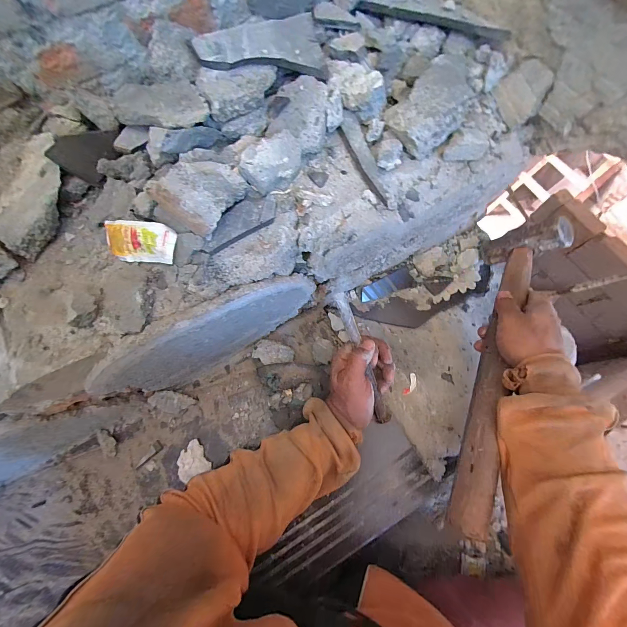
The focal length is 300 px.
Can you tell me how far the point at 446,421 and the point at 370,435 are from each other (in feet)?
0.357

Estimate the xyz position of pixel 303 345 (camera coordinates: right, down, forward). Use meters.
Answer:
(-0.014, 0.048, 0.443)

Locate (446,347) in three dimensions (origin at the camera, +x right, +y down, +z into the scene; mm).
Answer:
(196, 50, 438)

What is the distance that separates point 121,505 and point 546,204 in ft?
7.557

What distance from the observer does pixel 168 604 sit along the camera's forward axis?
19.0 centimetres

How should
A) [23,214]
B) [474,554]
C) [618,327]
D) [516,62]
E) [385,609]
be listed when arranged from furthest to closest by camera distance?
[618,327] → [474,554] → [385,609] → [516,62] → [23,214]

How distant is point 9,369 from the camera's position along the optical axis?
0.259 meters

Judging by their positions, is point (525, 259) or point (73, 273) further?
point (525, 259)

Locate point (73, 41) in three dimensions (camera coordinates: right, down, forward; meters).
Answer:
(-0.241, -0.274, 0.300)

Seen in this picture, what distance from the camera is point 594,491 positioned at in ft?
0.785

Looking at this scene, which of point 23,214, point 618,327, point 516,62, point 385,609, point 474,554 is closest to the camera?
point 23,214

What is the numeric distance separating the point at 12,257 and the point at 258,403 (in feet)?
0.987

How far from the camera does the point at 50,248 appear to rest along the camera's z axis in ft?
0.959

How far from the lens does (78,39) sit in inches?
11.83

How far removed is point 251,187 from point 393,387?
319mm

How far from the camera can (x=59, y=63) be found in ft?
1.001

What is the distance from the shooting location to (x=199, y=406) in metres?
0.415

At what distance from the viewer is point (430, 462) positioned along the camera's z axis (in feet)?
1.294

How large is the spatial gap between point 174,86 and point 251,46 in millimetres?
91

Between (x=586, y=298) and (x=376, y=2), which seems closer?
(x=376, y=2)

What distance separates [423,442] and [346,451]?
128 millimetres

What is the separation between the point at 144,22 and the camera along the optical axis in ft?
1.017

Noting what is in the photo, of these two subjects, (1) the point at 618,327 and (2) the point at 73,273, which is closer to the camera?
(2) the point at 73,273
